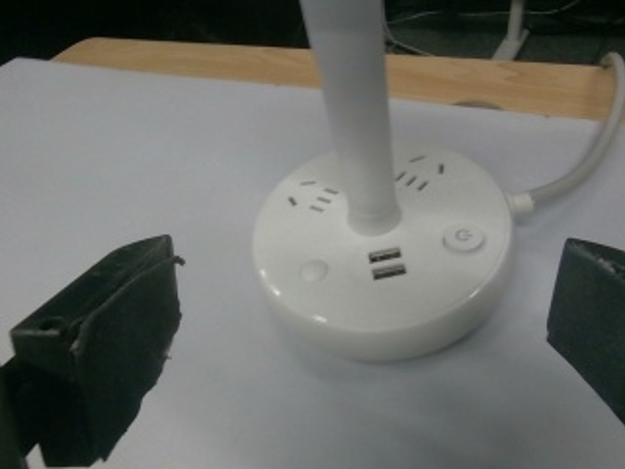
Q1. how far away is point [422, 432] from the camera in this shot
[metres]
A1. Maybe 0.157 metres.

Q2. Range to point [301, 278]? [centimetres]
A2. The camera is 17.8 centimetres from point [301, 278].

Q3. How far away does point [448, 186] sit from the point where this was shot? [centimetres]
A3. It's about 19.3 centimetres away.

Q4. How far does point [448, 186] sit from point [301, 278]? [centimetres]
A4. Around 7.9 centimetres.

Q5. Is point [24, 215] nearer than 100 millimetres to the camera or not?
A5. no

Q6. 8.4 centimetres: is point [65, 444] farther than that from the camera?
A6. no

